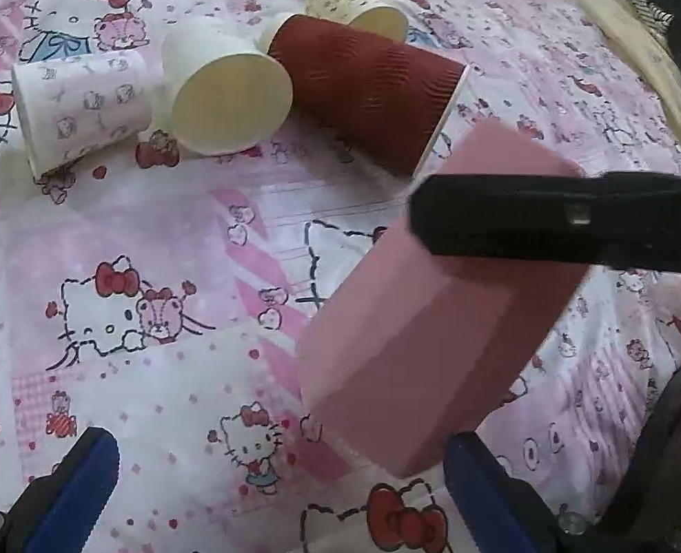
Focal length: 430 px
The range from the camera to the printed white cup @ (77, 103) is 6.7 inches.
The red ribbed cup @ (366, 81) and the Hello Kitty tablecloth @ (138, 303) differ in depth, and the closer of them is the Hello Kitty tablecloth.
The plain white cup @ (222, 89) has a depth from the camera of 8.1 inches.
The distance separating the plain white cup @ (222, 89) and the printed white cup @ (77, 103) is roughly 3.0 inches.
